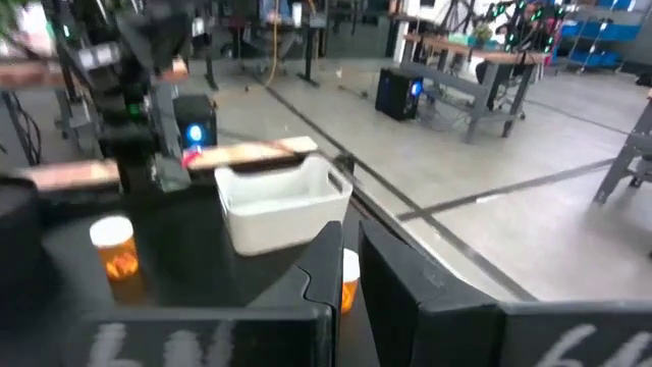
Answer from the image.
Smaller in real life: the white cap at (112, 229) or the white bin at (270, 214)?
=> the white cap
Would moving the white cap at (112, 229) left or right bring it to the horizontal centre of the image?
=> right
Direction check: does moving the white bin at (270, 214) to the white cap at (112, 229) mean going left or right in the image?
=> left
